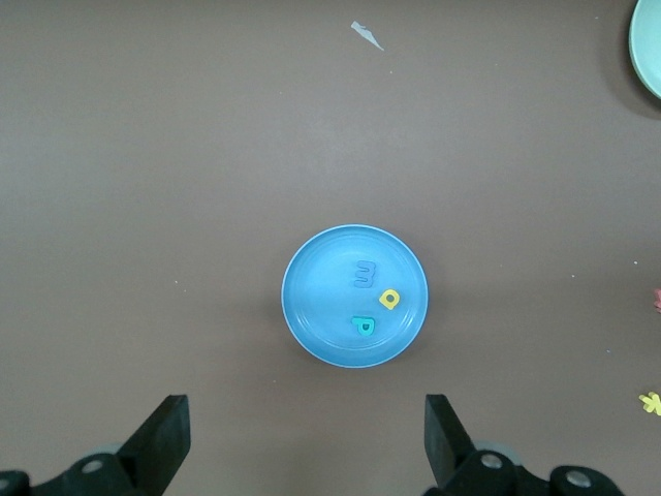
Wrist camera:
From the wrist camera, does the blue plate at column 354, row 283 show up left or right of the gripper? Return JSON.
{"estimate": "right"}
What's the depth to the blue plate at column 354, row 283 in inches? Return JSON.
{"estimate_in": 21.9}
